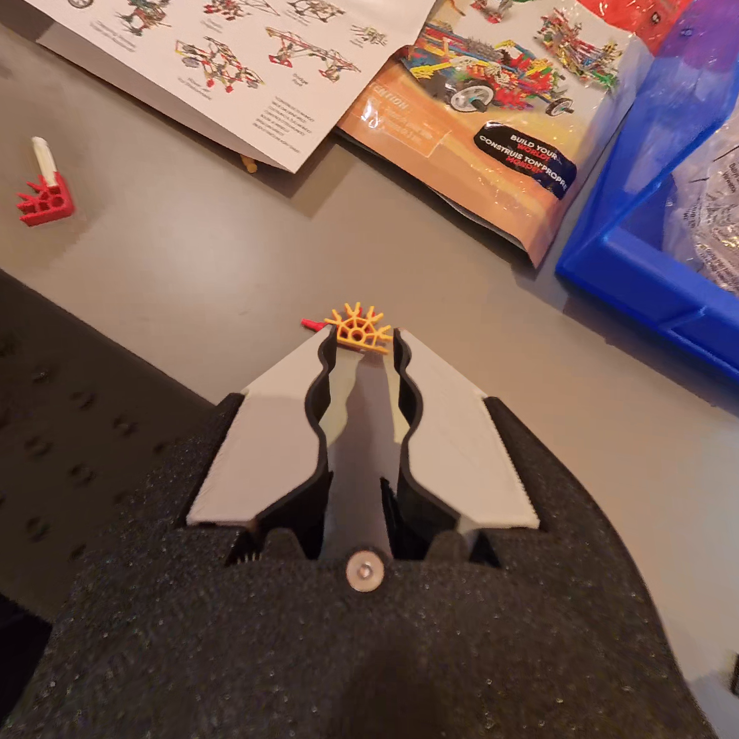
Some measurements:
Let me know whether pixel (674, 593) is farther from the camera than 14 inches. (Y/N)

N

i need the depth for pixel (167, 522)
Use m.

0.062 meters

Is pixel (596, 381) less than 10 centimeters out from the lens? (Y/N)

N

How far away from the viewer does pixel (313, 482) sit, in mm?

70 millimeters

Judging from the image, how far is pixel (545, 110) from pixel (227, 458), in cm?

29.6 centimeters

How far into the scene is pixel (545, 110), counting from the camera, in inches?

8.8 inches

